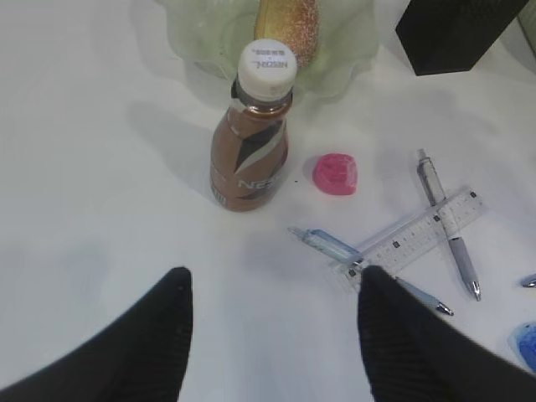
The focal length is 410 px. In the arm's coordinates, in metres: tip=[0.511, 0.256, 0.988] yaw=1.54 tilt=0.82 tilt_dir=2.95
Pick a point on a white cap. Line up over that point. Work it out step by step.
White cap: at (266, 66)
Going straight down, the gripper lands at: (221, 350)
Gap right in the picture ≈ 0.004 m
Gap up in the picture ≈ 0.131 m
Picture right, in the arm's axes = (cos(yaw), sin(yaw)) = (cos(1.54), sin(1.54)) = (0.031, 1.000)
Picture up, in the arm's axes = (-sin(yaw), cos(yaw)) = (-1.000, 0.031)
Move = gap right × picture right + gap up × picture up = 0.004 × (0.031, 1.000) + 0.131 × (-1.000, 0.031) = (-0.131, 0.008) m
Goal = tip + move = (0.511, 0.256) + (-0.131, 0.008) = (0.380, 0.264) m
Length of the move = √((-0.131)² + 0.008²) = 0.131 m
Lined up to begin with (within 0.02 m)? 0.131 ≥ 0.02, so no
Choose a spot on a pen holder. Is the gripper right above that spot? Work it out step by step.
Pen holder: at (445, 35)
Going straight down, the gripper lands at: (221, 350)
Gap right in the picture ≈ 0.202 m
Gap up in the picture ≈ 0.294 m
Picture right, in the arm's axes = (cos(yaw), sin(yaw)) = (cos(1.54), sin(1.54)) = (0.031, 1.000)
Picture up, in the arm's axes = (-sin(yaw), cos(yaw)) = (-1.000, 0.031)
Move = gap right × picture right + gap up × picture up = 0.202 × (0.031, 1.000) + 0.294 × (-1.000, 0.031) = (-0.288, 0.211) m
Goal = tip + move = (0.511, 0.256) + (-0.288, 0.211) = (0.223, 0.467) m
Length of the move = √((-0.288)² + 0.211²) = 0.357 m
Lined up (within 0.02 m)? 0.357 ≥ 0.02, so no
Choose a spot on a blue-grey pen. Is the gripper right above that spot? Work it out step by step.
Blue-grey pen: at (427, 172)
Going straight down, the gripper lands at: (221, 350)
Gap right in the picture ≈ 0.189 m
Gap up in the picture ≈ 0.165 m
Picture right, in the arm's axes = (cos(yaw), sin(yaw)) = (cos(1.54), sin(1.54)) = (0.031, 1.000)
Picture up, in the arm's axes = (-sin(yaw), cos(yaw)) = (-1.000, 0.031)
Move = gap right × picture right + gap up × picture up = 0.189 × (0.031, 1.000) + 0.165 × (-1.000, 0.031) = (-0.159, 0.194) m
Goal = tip + move = (0.511, 0.256) + (-0.159, 0.194) = (0.352, 0.450) m
Length of the move = √((-0.159)² + 0.194²) = 0.251 m
Lined up (within 0.02 m)? 0.251 ≥ 0.02, so no
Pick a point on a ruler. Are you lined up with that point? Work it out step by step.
Ruler: at (403, 243)
Going straight down, the gripper lands at: (221, 350)
Gap right in the picture ≈ 0.152 m
Gap up in the picture ≈ 0.090 m
Picture right, in the arm's axes = (cos(yaw), sin(yaw)) = (cos(1.54), sin(1.54)) = (0.031, 1.000)
Picture up, in the arm's axes = (-sin(yaw), cos(yaw)) = (-1.000, 0.031)
Move = gap right × picture right + gap up × picture up = 0.152 × (0.031, 1.000) + 0.090 × (-1.000, 0.031) = (-0.085, 0.155) m
Goal = tip + move = (0.511, 0.256) + (-0.085, 0.155) = (0.426, 0.411) m
Length of the move = √((-0.085)² + 0.155²) = 0.177 m
Lined up (within 0.02 m)? 0.177 ≥ 0.02, so no
